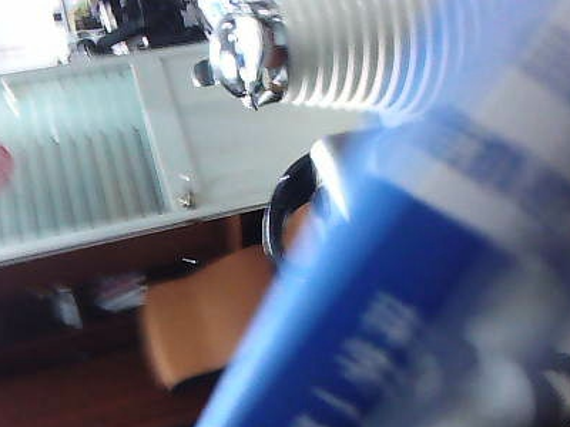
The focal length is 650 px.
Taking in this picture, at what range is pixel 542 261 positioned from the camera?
8.3 cm

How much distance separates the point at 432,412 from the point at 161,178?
239.9cm

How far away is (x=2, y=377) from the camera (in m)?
2.702

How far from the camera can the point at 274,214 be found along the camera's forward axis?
64.1 centimetres

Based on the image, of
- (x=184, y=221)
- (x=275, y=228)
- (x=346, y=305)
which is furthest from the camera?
(x=184, y=221)

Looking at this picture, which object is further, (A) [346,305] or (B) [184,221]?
(B) [184,221]

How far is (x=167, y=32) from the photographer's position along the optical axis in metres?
4.439

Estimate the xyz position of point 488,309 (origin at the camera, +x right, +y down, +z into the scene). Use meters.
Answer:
(0.026, 0.012, 0.084)

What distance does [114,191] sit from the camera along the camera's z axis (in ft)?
7.887

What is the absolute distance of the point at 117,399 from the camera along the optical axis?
2679 millimetres

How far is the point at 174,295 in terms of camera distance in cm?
258.8

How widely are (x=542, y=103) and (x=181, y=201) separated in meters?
2.341

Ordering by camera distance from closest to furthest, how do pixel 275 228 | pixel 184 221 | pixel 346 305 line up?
pixel 346 305
pixel 275 228
pixel 184 221

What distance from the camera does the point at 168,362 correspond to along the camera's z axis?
2.457 m

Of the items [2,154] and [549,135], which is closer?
[549,135]

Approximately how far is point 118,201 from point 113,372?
82.2 cm

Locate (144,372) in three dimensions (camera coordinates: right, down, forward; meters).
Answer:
(-0.605, 0.685, 2.737)

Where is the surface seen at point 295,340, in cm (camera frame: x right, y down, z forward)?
(0.1, 1.6, 7.8)

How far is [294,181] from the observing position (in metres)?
0.636

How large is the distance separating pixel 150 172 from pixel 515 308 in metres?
2.430

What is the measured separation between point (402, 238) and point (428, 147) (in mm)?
11

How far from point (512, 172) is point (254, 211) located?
2468mm

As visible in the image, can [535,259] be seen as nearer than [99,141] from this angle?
Yes
